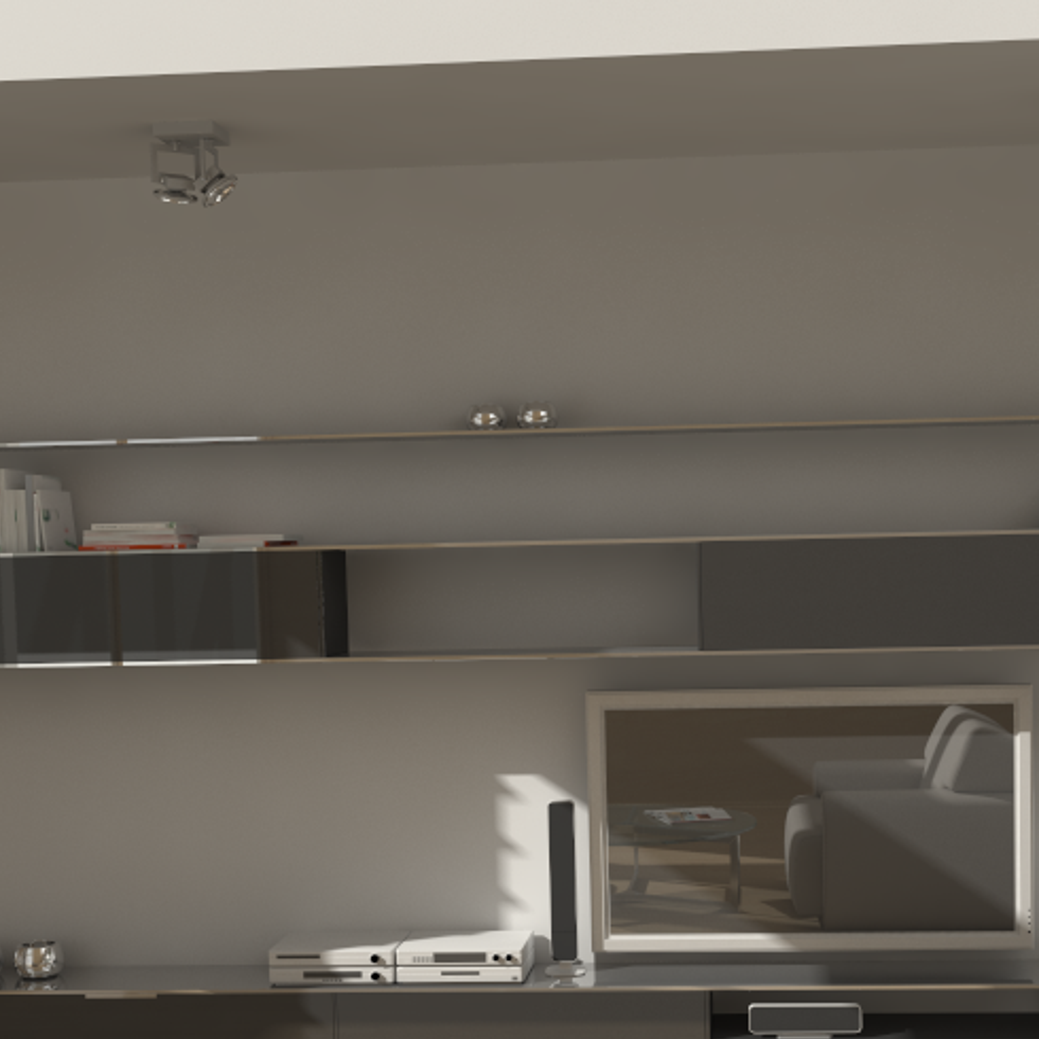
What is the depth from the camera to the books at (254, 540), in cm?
516.9
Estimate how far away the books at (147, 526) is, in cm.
518.6
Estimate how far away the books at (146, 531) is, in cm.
517.5
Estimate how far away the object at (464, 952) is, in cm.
523.0
